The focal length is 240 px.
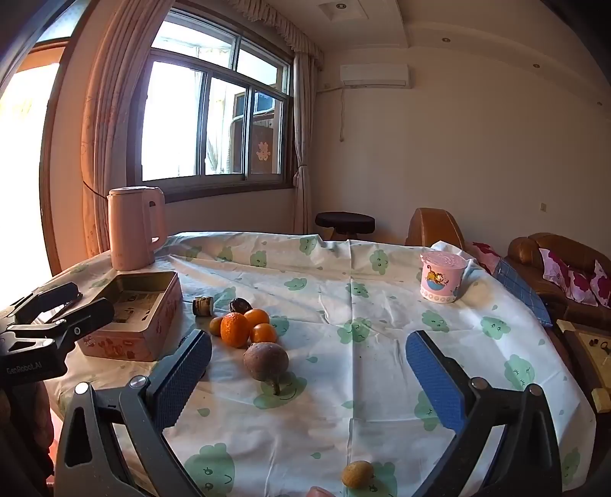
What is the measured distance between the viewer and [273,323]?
349 mm

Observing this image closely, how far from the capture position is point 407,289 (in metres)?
0.471

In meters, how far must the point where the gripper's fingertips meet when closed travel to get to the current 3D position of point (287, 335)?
0.207

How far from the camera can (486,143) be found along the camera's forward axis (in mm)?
1686

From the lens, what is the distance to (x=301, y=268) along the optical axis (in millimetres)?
540

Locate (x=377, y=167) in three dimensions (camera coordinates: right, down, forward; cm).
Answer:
(76.3, -105.0, 234.4)

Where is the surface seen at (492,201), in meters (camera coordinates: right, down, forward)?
(1.949, -0.658, 1.852)

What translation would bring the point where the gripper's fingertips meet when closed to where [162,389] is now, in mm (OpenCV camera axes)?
(-51, 7, -69)

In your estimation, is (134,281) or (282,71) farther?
(282,71)

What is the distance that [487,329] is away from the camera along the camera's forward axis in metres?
0.295

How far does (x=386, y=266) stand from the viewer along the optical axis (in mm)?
519

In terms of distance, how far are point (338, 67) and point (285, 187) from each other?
168.9 centimetres

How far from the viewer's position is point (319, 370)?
260 mm

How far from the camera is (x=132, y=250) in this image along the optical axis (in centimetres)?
49.1

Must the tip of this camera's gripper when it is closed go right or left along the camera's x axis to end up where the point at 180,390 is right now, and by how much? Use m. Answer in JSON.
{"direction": "left", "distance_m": 0.050}

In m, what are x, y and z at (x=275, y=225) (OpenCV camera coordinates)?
(-0.336, -0.387, 2.353)

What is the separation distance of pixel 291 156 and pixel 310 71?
1.111 m

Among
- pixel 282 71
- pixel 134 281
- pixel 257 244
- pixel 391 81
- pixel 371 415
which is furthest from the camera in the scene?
pixel 282 71

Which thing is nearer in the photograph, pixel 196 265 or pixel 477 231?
pixel 196 265

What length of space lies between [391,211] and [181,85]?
7.663ft

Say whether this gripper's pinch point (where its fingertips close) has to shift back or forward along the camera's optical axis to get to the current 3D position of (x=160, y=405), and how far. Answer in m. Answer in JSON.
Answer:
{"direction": "back", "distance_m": 0.073}

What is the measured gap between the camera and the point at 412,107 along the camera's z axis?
1.936 m

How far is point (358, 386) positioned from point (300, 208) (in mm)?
2406

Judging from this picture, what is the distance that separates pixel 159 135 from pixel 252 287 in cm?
138.7

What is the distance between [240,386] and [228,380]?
1.7cm

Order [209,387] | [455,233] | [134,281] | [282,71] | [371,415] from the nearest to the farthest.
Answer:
1. [371,415]
2. [209,387]
3. [134,281]
4. [455,233]
5. [282,71]

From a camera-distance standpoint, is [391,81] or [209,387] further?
[391,81]
